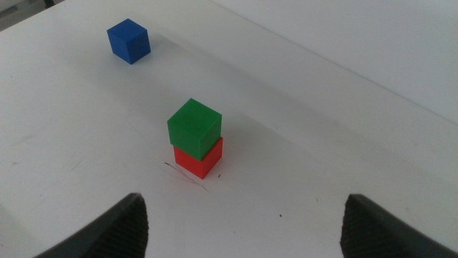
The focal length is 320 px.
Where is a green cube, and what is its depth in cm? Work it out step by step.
Pixel: (195, 122)
Edges: (173, 115), (216, 141)
Size in pixels = √((216 - 173)² + (141 - 115)²) = 50 px
Real size ≈ 6.9 cm
Depth = focal length × real size / size in pixels = 320 × 6.9 / 50 = 44.2 cm
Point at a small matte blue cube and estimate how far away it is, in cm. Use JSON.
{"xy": [127, 35], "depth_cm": 56.6}
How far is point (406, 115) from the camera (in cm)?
57.7
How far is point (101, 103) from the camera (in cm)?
54.9
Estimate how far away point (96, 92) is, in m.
0.563
